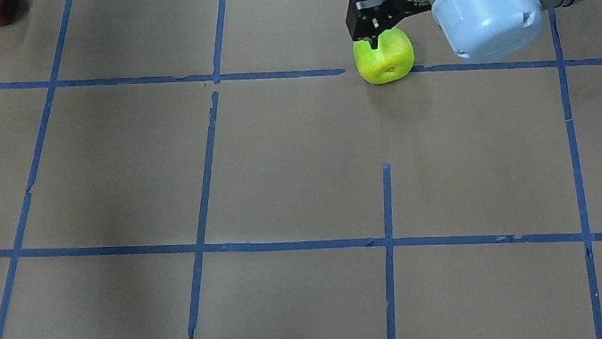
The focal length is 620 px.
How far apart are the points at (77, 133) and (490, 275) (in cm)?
58.9
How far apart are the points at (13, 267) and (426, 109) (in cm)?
57.3
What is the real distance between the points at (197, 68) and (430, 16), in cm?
34.6
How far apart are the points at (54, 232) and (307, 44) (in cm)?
41.8
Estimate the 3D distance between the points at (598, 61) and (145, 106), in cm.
63.9
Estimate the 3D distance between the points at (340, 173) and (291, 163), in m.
0.067
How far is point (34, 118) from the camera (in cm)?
87.9
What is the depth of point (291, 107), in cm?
86.9
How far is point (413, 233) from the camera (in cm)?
78.8
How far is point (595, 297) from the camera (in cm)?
74.7
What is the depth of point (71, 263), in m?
0.797
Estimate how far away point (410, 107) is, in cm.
86.1
